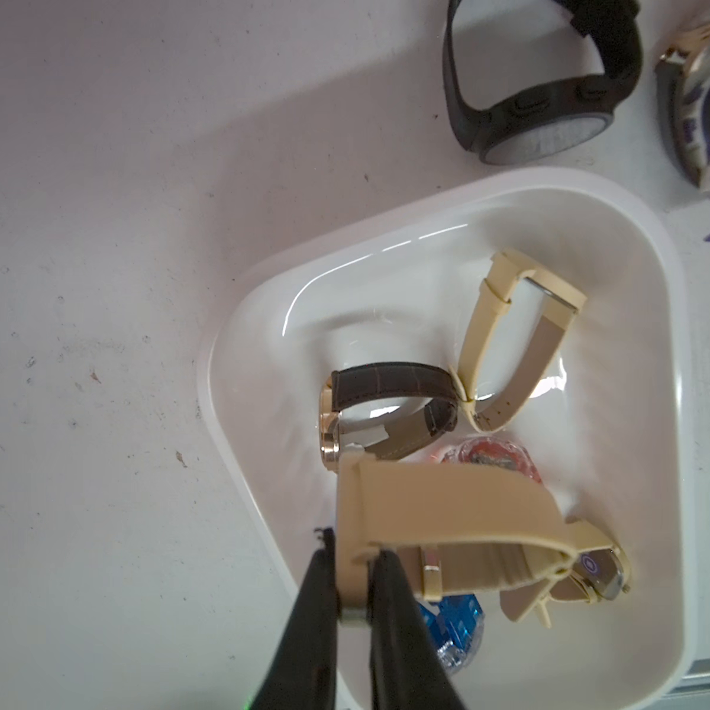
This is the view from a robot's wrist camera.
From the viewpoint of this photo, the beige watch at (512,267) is 15.5 cm away.
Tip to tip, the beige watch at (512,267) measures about 6.8 cm.
